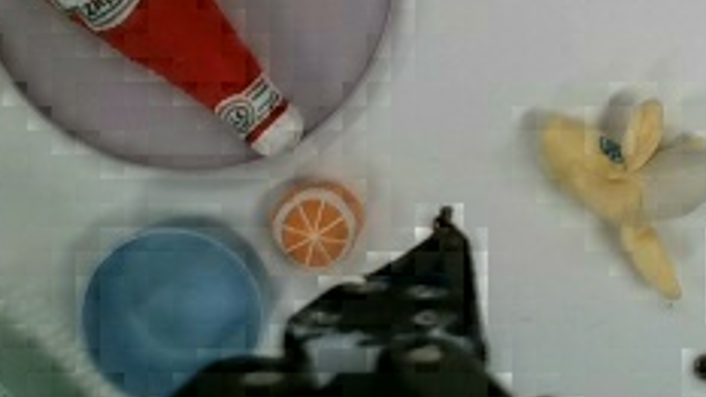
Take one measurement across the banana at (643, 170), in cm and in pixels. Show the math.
True size ≈ 7.4 cm
Edge pixels: (596, 214), (683, 135)
Size in pixels = √((683 − 596)² + (214 − 135)²) = 118 px
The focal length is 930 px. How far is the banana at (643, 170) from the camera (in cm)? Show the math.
Distance from the camera = focal length × true size ÷ size in pixels = 930 × 7.4 ÷ 118 = 58.3 cm
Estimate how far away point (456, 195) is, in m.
0.576
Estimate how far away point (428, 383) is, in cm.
10.4
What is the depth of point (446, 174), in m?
0.577
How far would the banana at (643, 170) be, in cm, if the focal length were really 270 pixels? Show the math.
Distance from the camera = focal length × true size ÷ size in pixels = 270 × 7.4 ÷ 118 = 16.9 cm
